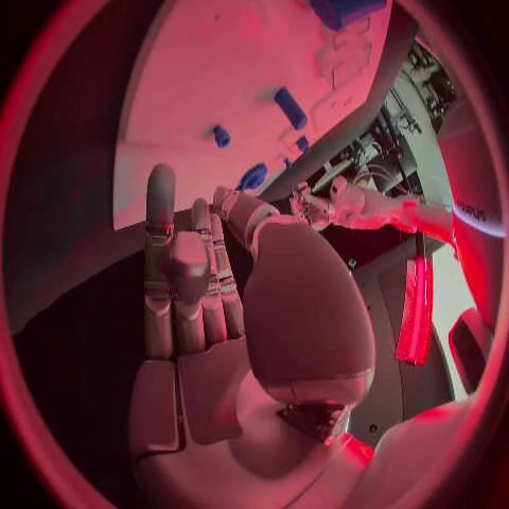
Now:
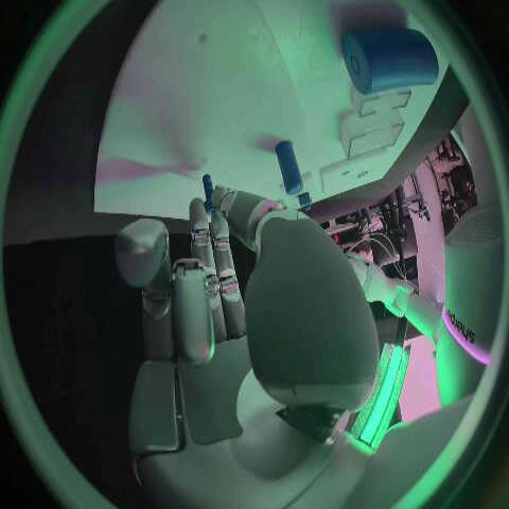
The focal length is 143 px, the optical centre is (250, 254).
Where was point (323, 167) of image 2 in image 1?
[314, 104]
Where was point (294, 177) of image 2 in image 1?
[300, 112]
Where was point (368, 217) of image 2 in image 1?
[362, 148]
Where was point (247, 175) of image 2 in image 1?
[252, 134]
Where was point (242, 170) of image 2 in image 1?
[248, 129]
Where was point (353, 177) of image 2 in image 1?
[340, 107]
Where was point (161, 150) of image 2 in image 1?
[179, 128]
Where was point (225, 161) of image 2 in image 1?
[234, 125]
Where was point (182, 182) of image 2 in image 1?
[198, 160]
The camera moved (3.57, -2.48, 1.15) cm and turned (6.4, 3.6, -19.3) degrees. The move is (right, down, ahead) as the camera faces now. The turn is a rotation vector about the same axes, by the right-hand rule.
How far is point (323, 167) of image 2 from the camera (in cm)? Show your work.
In image 1: (314, 104)
Lens distortion: too large to triangulate
Depth by eye ~ 18.1 cm
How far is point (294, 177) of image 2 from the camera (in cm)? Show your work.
In image 1: (300, 112)
Lens distortion: too large to triangulate
Depth by eye ~ 10.9 cm
